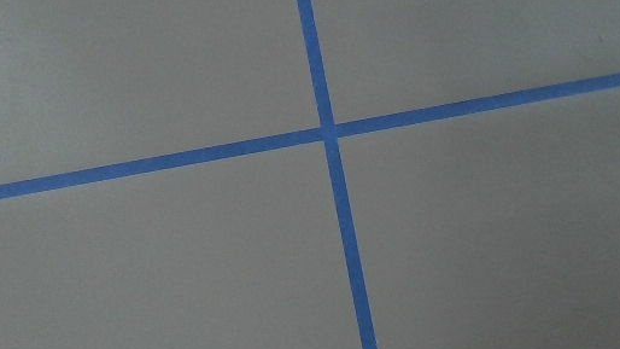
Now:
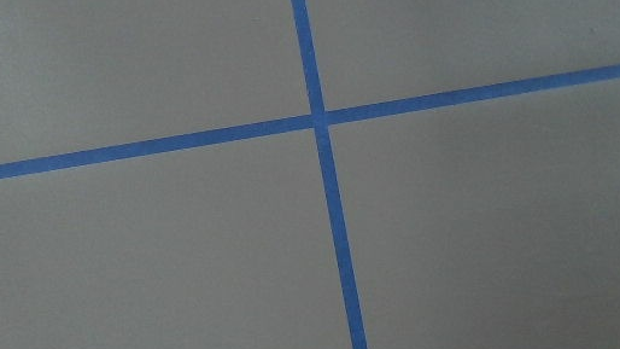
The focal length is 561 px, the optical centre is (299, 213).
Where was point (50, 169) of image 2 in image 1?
[66, 185]
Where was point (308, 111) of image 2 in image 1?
[317, 124]
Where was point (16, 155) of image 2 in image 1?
[33, 172]
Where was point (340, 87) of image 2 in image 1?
[349, 100]
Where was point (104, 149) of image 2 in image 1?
[118, 165]
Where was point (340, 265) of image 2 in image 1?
[351, 276]
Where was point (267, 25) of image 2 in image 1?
[275, 41]
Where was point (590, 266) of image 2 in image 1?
[602, 274]
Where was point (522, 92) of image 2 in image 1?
[531, 101]
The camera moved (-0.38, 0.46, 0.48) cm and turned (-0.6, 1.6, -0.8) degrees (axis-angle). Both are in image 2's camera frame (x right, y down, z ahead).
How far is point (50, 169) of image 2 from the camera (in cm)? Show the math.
Match in image 1: (66, 185)
Lens distortion: small
With the camera's turn undone = (66, 185) rotated by (0.6, -1.6, 0.8) degrees = (48, 175)
Shift in y = 175 - 169 = 6 px, too small to triangulate
Depth by eye ≈ 38.4 cm
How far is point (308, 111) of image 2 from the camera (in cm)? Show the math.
Match in image 1: (317, 124)
Lens distortion: small
With the camera's turn undone = (317, 124) rotated by (0.6, -1.6, 0.8) degrees = (303, 118)
Shift in y = 118 - 111 = 7 px, too small to triangulate
Depth by eye ≈ 39.2 cm
